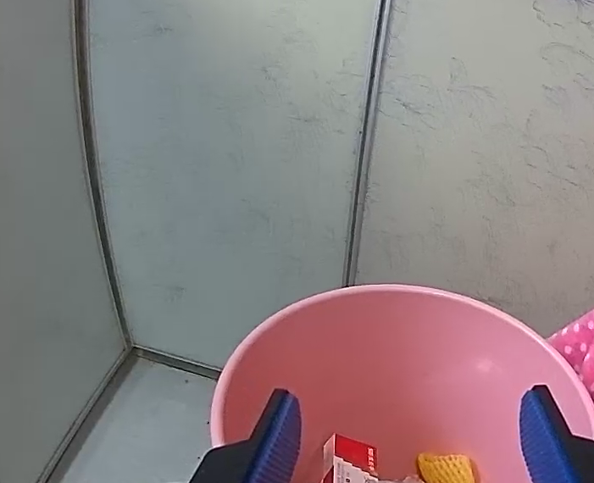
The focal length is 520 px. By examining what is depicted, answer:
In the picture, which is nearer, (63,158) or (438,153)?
(438,153)

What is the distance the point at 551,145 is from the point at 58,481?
0.823 meters

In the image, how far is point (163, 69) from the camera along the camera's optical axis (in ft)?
1.903

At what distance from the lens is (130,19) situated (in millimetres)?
559

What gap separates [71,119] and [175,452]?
0.504 m

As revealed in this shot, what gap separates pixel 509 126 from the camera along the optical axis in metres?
0.490

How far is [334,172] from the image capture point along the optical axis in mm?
582

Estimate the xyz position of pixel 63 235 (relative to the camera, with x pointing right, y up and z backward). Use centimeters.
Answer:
(-32.2, 1.2, -66.3)

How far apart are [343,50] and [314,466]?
39.4 cm

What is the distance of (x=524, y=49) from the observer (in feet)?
1.461

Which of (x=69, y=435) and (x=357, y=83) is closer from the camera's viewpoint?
(x=357, y=83)

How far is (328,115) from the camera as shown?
0.549 metres

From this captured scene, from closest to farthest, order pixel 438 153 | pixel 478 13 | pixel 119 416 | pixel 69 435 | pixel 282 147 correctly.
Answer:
pixel 478 13 → pixel 438 153 → pixel 282 147 → pixel 69 435 → pixel 119 416

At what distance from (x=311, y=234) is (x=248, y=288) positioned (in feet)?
0.445

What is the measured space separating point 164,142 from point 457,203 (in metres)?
0.360

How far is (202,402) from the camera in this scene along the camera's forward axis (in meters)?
0.842

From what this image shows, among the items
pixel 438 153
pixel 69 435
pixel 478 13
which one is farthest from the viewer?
pixel 69 435

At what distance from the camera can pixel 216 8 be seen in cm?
52.2

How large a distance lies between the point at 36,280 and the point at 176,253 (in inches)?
7.98

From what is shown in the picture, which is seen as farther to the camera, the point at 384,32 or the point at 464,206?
the point at 464,206

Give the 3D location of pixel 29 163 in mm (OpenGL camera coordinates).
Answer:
(-329, 94, -569)

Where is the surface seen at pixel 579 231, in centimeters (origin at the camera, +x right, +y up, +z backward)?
(31.1, 1.3, -51.9)

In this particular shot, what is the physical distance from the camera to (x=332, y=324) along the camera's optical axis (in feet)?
1.169
